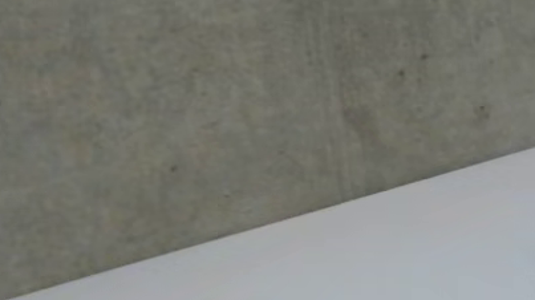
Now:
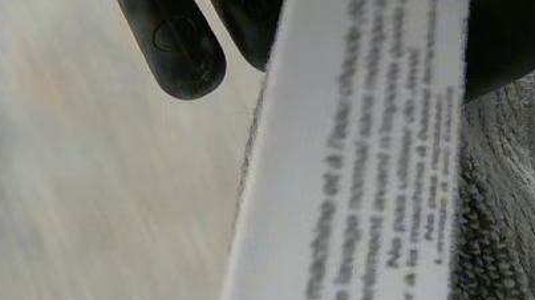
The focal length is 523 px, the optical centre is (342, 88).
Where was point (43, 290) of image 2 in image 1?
out of view
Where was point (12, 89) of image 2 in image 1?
out of view
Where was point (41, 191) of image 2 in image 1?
out of view
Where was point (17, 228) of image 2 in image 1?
out of view
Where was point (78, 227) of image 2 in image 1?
out of view
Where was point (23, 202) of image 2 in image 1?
out of view
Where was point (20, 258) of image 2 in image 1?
out of view
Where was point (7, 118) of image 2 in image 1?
out of view
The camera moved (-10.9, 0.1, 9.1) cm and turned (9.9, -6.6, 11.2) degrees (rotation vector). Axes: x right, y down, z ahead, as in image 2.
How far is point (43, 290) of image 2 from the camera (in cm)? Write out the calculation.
Same point in image 1: out of view, so can't triangulate
Depth: about 47.0 cm
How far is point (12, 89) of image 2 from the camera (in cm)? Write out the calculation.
Same point in image 1: out of view, so can't triangulate
Depth: about 47.9 cm
